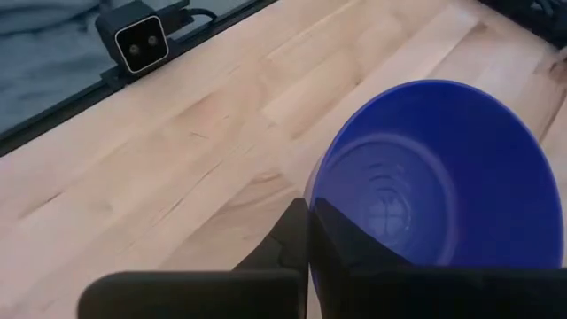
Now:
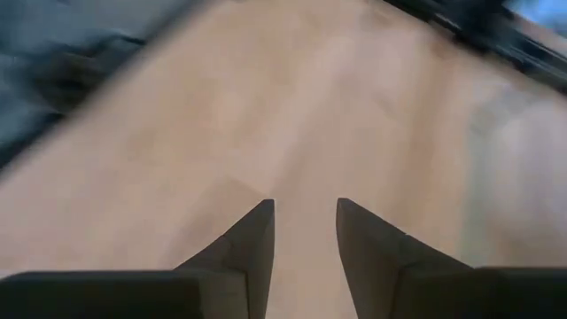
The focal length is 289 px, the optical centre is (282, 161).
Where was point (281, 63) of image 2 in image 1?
[363, 63]
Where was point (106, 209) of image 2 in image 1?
[151, 171]
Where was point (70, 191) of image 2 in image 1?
[124, 146]
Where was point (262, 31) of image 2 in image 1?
[350, 27]
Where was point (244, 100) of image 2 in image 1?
[315, 94]
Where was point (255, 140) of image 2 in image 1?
[316, 137]
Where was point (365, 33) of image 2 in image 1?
[469, 47]
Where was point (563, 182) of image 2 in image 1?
out of view
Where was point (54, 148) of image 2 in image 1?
[122, 103]
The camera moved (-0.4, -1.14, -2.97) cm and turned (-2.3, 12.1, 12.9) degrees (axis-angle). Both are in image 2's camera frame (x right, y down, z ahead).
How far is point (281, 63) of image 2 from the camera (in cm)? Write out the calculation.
Match in image 1: (363, 63)
Lens distortion: small
With the camera's turn undone = (363, 63) rotated by (2.3, -12.1, -12.9) degrees = (277, 44)
Shift in y = 44 - 63 = -19 px
Pixels from centre = 44 - 161 = -117 px
Depth = (focal length · move down - pixels from centre · move ahead) / shift = (289 · (-1.14) - (-117) · (-2.97)) / (-19) = (-329.46 - 347.49) / (-19) = -676.95 / (-19) = 35.6 cm
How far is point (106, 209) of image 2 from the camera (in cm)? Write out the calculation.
Match in image 1: (151, 171)
Lens distortion: small
With the camera's turn undone = (151, 171) rotated by (2.3, -12.1, -12.9) degrees = (75, 200)
Shift in x = 75 - 106 = -31 px
Pixels from centre = 75 - 282 = -207 px
Depth = (focal length · move right - pixels from centre · move ahead) / shift = (289 · (-0.4) - (-207) · (-2.97)) / (-31) = (-115.6 - 614.79) / (-31) = -730.39 / (-31) = 23.6 cm
